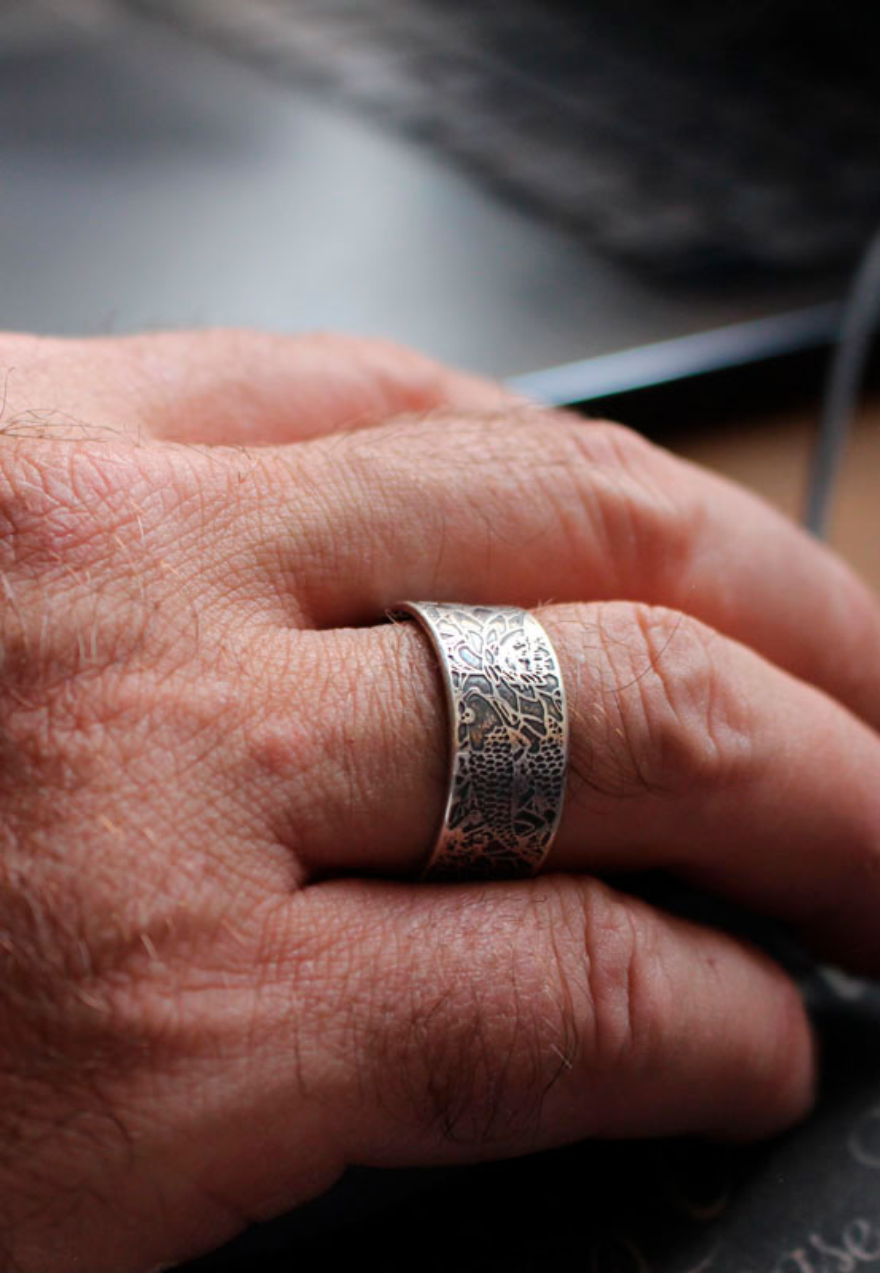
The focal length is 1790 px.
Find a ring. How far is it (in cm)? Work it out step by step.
Position in the image: (495, 739)
Edges: (489, 608), (505, 875)
Span in pixels = sqrt((505 - 489)^2 + (875 - 608)^2) = 267 px
Physical span ≈ 2.2 cm
Distance from the camera = focal length * physical span / span in pixels = 1790 * 2.2 / 267 = 14.7 cm
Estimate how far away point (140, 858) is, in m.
0.14
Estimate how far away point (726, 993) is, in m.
0.15
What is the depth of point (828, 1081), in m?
0.16
